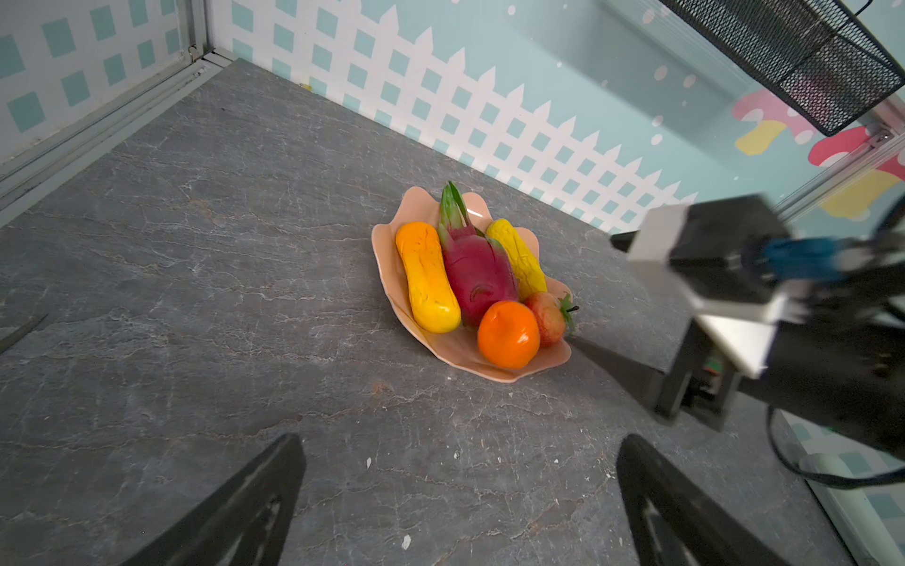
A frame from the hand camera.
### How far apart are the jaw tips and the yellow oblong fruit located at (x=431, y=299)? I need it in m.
0.217 m

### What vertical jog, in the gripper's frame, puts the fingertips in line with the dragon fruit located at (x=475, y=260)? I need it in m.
0.053 m down

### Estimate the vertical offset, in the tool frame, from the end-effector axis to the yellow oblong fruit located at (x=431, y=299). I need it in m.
0.072 m down

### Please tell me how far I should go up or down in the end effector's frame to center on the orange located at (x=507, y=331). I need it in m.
0.085 m down

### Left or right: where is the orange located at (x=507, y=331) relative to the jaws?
right

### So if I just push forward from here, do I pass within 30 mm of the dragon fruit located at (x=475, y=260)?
nope

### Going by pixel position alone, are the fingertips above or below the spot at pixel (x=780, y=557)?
above

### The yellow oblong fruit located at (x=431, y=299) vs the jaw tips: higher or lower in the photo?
higher

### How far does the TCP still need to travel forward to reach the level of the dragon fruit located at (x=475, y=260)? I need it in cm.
24.8 cm

